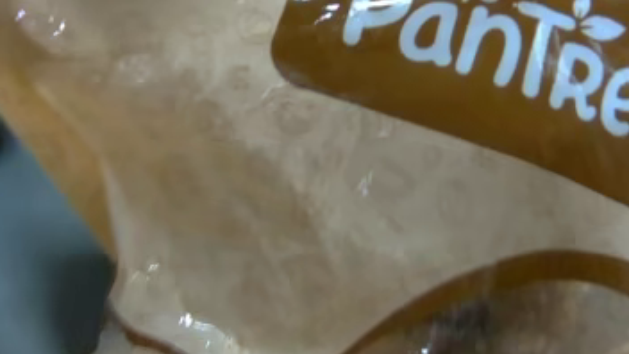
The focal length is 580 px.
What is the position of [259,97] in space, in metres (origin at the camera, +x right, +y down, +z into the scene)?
(-0.012, -0.017, 0.128)

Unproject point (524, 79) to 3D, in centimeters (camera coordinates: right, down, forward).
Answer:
(4.3, -2.0, 12.3)

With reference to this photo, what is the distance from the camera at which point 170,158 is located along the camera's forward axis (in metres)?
0.13

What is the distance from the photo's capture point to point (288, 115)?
12.9 centimetres

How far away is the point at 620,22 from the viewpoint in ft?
0.40

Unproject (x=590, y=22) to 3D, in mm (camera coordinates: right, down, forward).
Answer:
(55, -30, 120)

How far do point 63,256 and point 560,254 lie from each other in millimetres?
118

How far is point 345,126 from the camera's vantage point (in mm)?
130

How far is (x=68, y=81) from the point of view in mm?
127

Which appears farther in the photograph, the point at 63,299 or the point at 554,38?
the point at 63,299

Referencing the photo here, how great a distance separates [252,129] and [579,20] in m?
0.07

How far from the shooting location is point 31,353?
149mm

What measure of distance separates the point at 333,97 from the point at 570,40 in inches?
1.93

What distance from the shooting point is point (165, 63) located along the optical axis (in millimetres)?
127

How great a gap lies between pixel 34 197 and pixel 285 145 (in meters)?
0.06

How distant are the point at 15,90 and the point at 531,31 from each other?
0.11 metres

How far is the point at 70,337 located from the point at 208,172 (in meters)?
0.06

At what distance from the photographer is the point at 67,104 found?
128 mm

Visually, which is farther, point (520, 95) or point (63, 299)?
point (63, 299)

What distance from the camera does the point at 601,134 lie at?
0.408 ft
